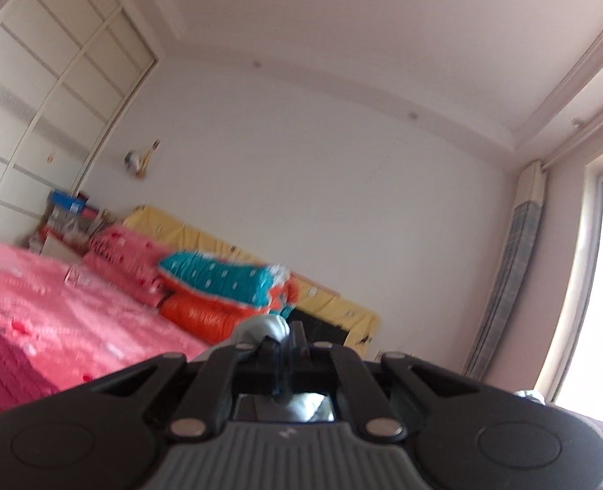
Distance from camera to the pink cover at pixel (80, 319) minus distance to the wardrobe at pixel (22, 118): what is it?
-2.2 ft
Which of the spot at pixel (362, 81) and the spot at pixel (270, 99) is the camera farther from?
The spot at pixel (270, 99)
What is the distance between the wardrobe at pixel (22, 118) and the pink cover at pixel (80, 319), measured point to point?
6.1 ft
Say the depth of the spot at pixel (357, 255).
7.1 ft
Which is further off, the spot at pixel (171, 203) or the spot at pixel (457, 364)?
The spot at pixel (171, 203)
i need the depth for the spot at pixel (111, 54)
7.1 ft
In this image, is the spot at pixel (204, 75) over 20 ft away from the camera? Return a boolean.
False
